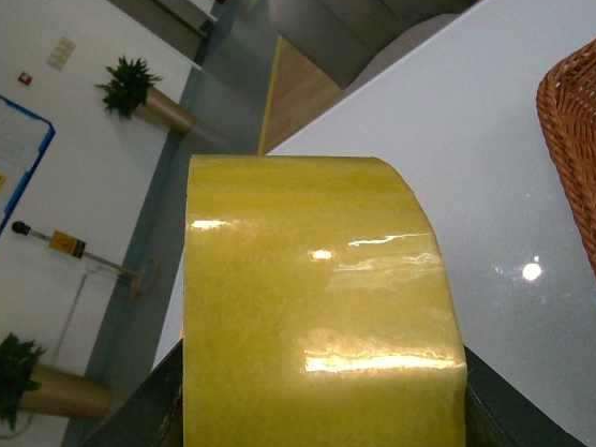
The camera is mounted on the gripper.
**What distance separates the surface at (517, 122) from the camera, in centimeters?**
Around 44.3 centimeters.

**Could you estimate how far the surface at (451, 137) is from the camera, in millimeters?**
Around 504 millimeters.

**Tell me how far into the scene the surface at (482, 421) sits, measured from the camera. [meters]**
Around 0.070 meters.

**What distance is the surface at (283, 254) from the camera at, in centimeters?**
Around 7.9 centimeters.

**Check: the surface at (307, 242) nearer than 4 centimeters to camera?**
No.

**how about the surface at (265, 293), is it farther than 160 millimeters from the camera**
No.

